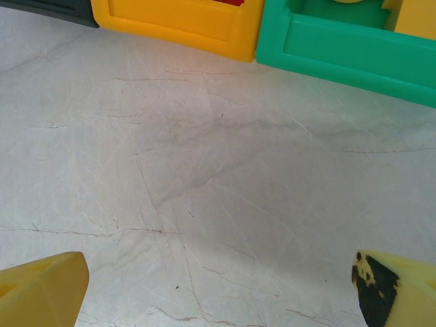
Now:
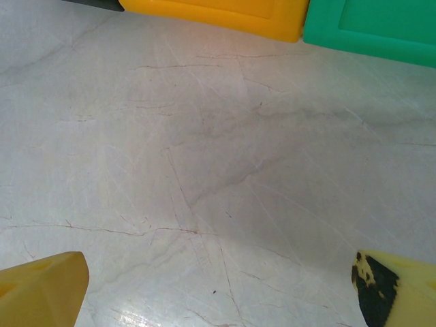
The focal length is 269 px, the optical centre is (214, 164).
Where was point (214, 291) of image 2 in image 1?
[177, 287]
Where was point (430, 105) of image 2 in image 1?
[361, 119]
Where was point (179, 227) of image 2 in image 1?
[145, 228]
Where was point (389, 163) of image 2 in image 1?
[329, 168]
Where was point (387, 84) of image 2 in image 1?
[328, 101]
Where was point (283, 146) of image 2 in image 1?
[241, 153]
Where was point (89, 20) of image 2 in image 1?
[65, 34]
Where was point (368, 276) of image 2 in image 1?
on the gripper
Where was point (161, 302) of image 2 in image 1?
[126, 300]
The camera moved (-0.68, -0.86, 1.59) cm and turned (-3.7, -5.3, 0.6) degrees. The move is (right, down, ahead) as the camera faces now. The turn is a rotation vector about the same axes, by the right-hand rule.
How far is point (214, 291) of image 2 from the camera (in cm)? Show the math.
Match in image 1: (177, 287)
Lens distortion: small
With the camera's turn undone = (177, 287) rotated by (3.7, 5.3, -0.6) degrees = (204, 266)
Parallax in y = 266 - 291 = -25 px
Pixels from centre = 266 - 164 = 102 px
Depth = (focal length × move down - pixels from centre × move ahead) / parallax = (269 × (-0.86) - 102 × 1.59) / (-25) = (-231.34 - 162.18) / (-25) = -393.52 / (-25) = 15.7 cm
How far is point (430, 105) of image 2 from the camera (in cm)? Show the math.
Match in image 1: (361, 119)
Lens distortion: small
With the camera's turn undone = (361, 119) rotated by (3.7, 5.3, -0.6) degrees = (397, 96)
Parallax in x = 397 - 430 = -33 px
Pixels from centre = 397 - 214 = 183 px
Depth = (focal length × move right - pixels from centre × move ahead) / parallax = (269 × (-0.68) - 183 × 1.59) / (-33) = (-182.92 - 290.97) / (-33) = -473.89 / (-33) = 14.4 cm
